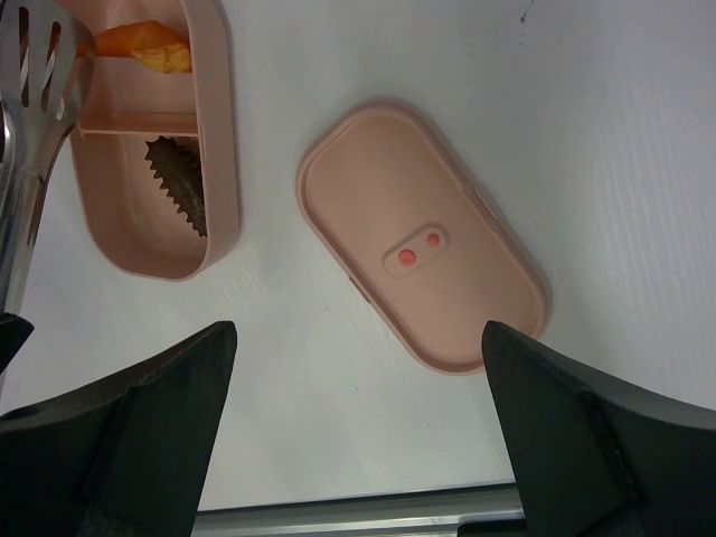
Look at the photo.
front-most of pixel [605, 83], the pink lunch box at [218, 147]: pixel [605, 83]
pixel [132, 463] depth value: 0.084 m
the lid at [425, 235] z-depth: 0.278 m
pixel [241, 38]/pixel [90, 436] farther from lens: pixel [241, 38]
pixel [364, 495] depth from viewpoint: 0.376 m
